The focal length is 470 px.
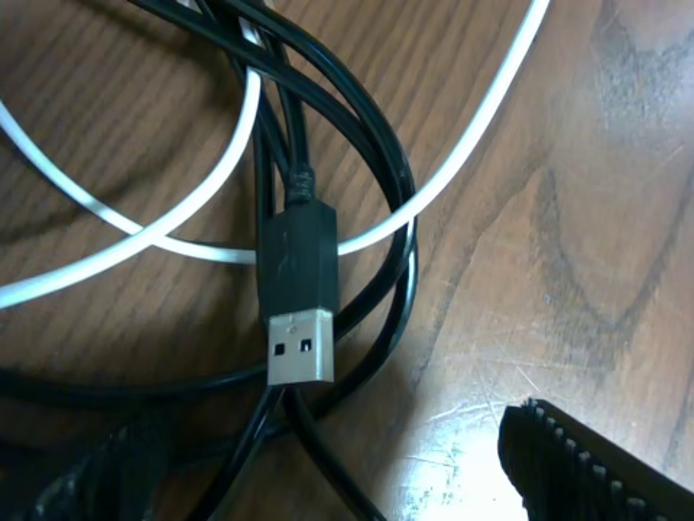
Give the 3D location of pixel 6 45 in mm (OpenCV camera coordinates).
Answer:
(-82, -52, 110)

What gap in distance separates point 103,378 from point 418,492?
7.9 cm

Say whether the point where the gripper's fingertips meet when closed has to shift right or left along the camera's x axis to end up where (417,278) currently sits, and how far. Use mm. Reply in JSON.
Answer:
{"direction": "right", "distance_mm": 20}

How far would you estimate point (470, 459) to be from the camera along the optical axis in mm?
120

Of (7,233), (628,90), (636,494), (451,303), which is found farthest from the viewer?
(628,90)

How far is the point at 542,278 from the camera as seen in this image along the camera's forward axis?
137 millimetres

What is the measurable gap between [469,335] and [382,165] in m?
0.052

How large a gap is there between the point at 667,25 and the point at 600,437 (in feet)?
0.549

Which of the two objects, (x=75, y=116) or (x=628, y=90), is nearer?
(x=75, y=116)

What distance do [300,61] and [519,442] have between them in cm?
11.1

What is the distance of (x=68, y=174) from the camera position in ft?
0.355

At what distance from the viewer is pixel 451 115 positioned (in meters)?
0.140

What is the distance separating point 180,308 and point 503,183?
0.097 m

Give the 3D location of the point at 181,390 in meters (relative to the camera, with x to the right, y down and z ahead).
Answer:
(-0.036, 0.028, 0.103)

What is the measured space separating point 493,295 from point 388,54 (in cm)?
7.7

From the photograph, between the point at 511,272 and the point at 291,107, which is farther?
the point at 511,272

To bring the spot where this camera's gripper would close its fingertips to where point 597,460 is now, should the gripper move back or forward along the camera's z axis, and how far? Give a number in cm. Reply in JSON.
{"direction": "back", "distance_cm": 1.9}

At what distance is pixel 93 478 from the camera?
3.12 inches

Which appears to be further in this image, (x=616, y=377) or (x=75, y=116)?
(x=616, y=377)

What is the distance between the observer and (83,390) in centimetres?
9.8

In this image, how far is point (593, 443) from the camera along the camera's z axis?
79 millimetres

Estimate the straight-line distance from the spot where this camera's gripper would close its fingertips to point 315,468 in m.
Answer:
0.021

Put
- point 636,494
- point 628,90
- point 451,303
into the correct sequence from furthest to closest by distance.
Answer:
point 628,90 > point 451,303 > point 636,494

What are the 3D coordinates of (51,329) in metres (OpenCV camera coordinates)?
(-0.065, 0.015, 0.101)

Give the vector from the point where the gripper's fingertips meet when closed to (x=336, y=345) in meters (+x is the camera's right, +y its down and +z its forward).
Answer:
(0.000, -0.013, 0.022)

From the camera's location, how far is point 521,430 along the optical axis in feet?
0.339

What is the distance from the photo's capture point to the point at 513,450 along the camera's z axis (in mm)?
107
